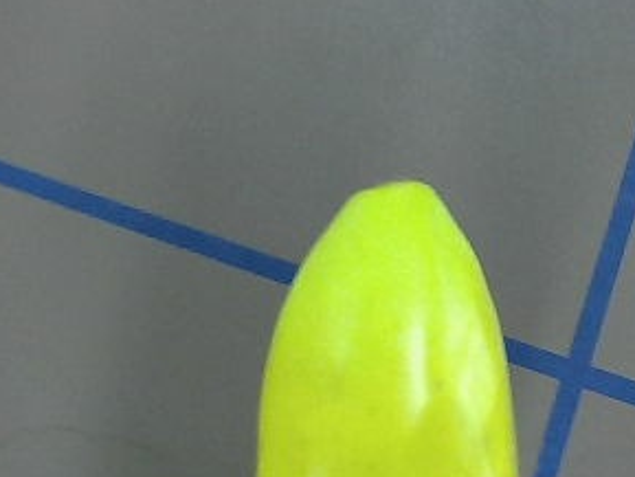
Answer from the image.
Q1. Find the distance between point column 594, row 104 and the camera.
A1. Roughly 45.0 cm

Q2. Tell me the distance from the viewpoint to point column 537, row 258.
A2. Roughly 44.6 cm

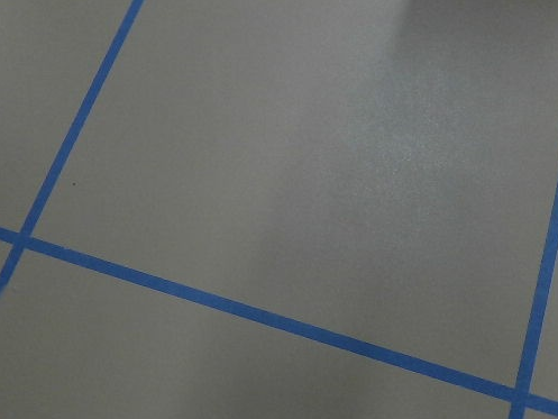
Q3. Find the distance between point column 207, row 137 and the camera.
A3. Roughly 44.2 cm

Q4. Tell me the distance from the viewpoint to point column 557, row 37.
A4. Roughly 44.3 cm

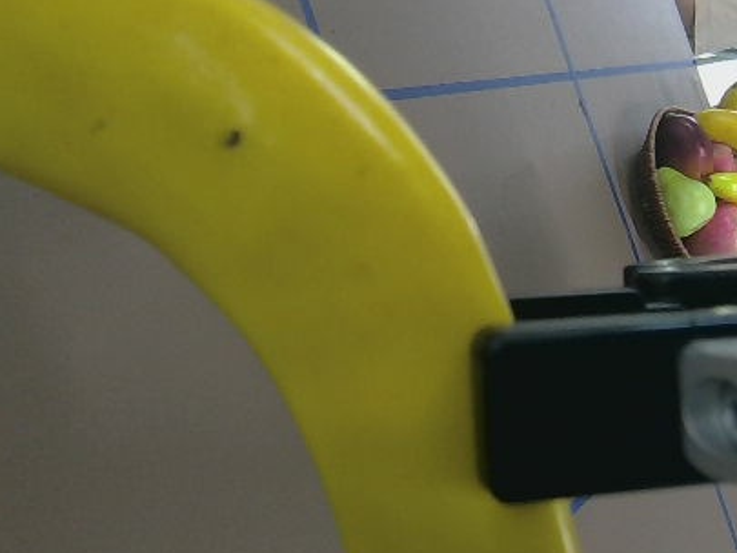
Q5. Find the distance between point column 537, row 48 and the camera.
A5. Roughly 91.1 cm

Q6. Tell me the distance from the viewpoint to point column 555, row 486.
A6. Roughly 10.8 cm

